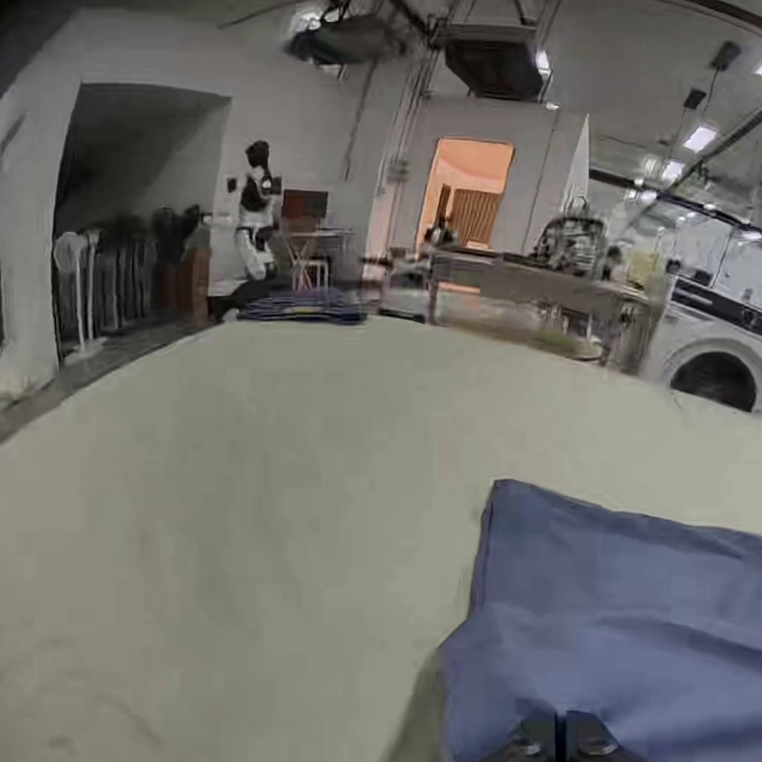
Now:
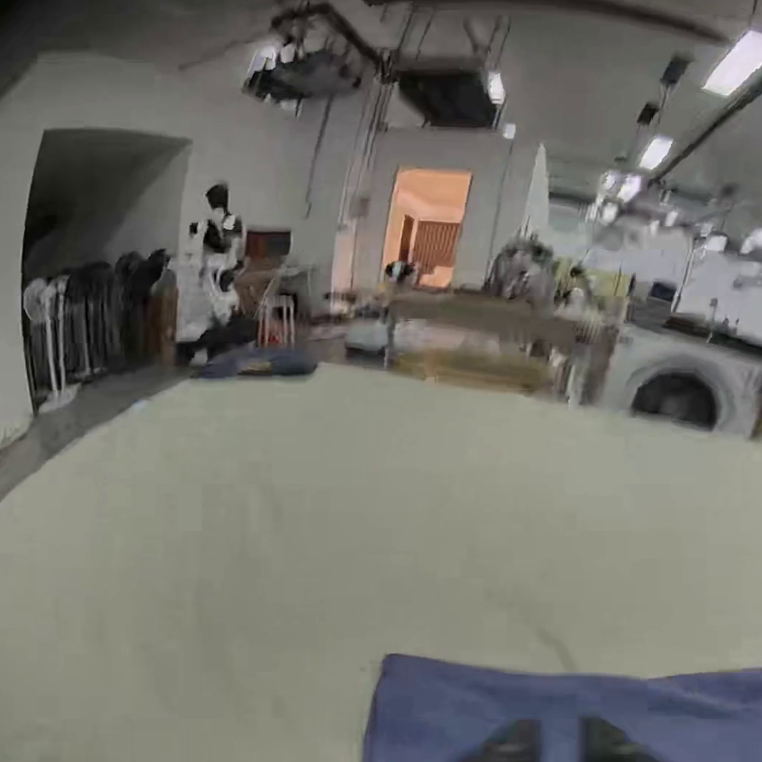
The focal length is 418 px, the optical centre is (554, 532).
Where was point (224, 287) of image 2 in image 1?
[259, 246]
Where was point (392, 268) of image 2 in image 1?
[430, 234]
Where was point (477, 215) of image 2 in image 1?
[518, 188]
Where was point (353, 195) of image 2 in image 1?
[392, 161]
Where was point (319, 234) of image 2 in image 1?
[356, 198]
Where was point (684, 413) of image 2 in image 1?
[721, 397]
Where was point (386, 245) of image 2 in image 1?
[423, 213]
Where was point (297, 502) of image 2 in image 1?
[361, 431]
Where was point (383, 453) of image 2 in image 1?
[444, 396]
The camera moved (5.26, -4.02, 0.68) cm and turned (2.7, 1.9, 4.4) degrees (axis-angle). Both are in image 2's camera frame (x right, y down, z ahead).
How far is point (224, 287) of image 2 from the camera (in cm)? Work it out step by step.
Same point in image 1: (259, 246)
Lens distortion: too large to triangulate
Estimated depth ≈ 227.7 cm
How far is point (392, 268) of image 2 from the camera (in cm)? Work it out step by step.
Same point in image 1: (430, 234)
Lens distortion: too large to triangulate
Estimated depth ≈ 276.5 cm
